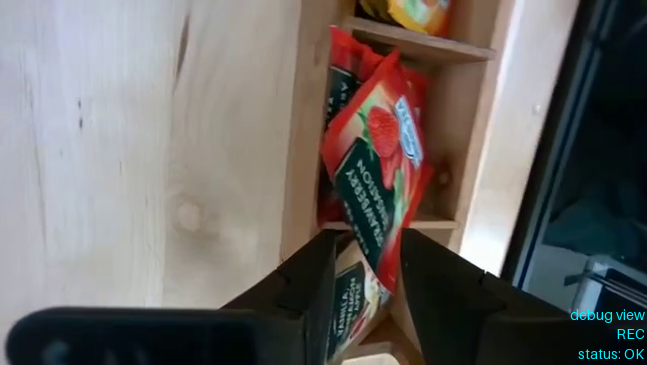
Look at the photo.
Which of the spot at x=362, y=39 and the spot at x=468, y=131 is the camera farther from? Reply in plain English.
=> It would be the spot at x=468, y=131.
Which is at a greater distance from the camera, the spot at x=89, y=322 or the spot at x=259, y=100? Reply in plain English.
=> The more distant is the spot at x=259, y=100.
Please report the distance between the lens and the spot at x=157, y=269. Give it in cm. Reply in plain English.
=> 16.3 centimetres from the camera.
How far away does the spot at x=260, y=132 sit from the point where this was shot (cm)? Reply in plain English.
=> 16.4 centimetres or so.
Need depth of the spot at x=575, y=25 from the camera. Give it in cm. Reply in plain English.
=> The spot at x=575, y=25 sits about 21.7 centimetres away.
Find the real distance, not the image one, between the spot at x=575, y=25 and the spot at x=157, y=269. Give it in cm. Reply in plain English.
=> Roughly 29.7 centimetres.
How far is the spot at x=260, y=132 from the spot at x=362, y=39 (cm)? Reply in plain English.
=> Roughly 6.8 centimetres.
